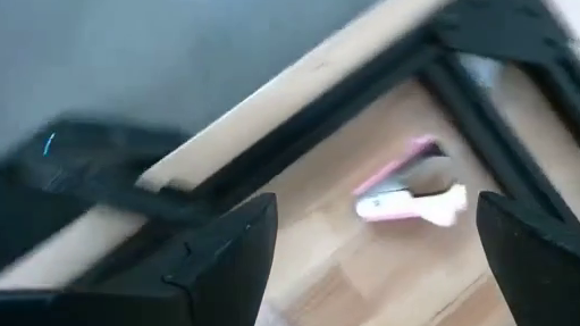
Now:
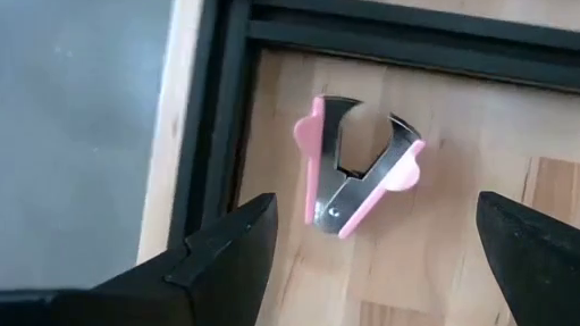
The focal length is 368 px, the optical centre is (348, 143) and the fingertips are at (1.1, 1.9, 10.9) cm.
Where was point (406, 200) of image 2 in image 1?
[417, 230]
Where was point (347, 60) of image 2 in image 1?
[452, 126]
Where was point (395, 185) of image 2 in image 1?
[428, 217]
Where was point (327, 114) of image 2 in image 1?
[428, 148]
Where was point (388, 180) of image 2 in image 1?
[424, 211]
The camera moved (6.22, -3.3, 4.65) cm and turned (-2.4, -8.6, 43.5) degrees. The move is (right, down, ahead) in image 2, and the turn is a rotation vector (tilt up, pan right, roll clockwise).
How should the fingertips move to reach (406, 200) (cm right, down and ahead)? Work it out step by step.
In image 1: (417, 230)
Lens distortion: small
With the camera's turn undone = (417, 230) rotated by (2.4, 8.6, -43.5) degrees = (509, 124)
Disparity in x = 509 − 406 = 103 px
Pixels from centre = 509 − 348 = 161 px
Depth = (focal length × move right − pixels from centre × move ahead) / disparity = (368 × 6.22 − 161 × 4.65) / 103 = (2288.96 − 748.65) / 103 = 1540.31 / 103 = 15.0 cm
Right of the camera = (x − centre x) × depth / focal length = (406 − 348) × 15.0 / 368 = 2.4 cm
Down from the camera = (y − centre y) × depth / focal length = (200 − 143) × 15.0 / 368 = 2.3 cm
Offset = (right, down, depth) − fingertips = (2.4, 2.3, 15.0) − (1.1, 1.9, 10.9) = (1.3, 0.4, 4.1) cm
Between the fingers? no
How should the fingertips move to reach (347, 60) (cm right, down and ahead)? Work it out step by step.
In image 1: (452, 126)
Lens distortion: small
With the camera's turn undone = (452, 126) rotated by (2.4, 8.6, -43.5) degrees = (461, 19)
Disparity in x = 461 − 347 = 114 px
Pixels from centre = 461 − 348 = 113 px
Depth = (focal length × move right − pixels from centre × move ahead) / disparity = (368 × 6.22 − 113 × 4.65) / 114 = (2288.96 − 525.45) / 114 = 1763.51 / 114 = 15.5 cm
Right of the camera = (x − centre x) × depth / focal length = (347 − 348) × 15.5 / 368 = 0.0 cm
Down from the camera = (y − centre y) × depth / focal length = (60 − 143) × 15.5 / 368 = -3.5 cm
Offset = (right, down, depth) − fingertips = (0.0, -3.5, 15.5) − (1.1, 1.9, 10.9) = (-1.1, -5.4, 4.6) cm
Between the fingers? no
